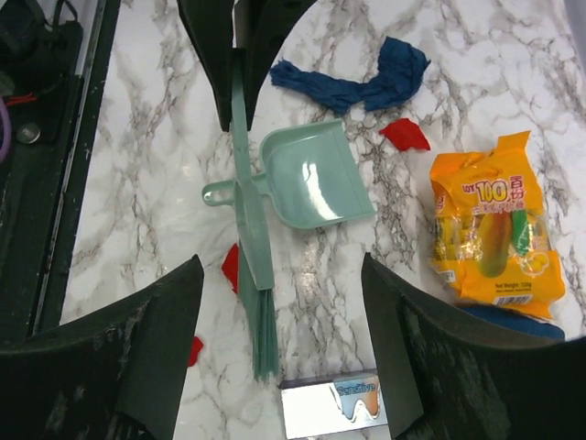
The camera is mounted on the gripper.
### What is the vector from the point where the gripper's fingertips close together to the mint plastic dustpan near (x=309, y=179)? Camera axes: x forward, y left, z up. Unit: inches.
(12.8, -1.0, 3.0)

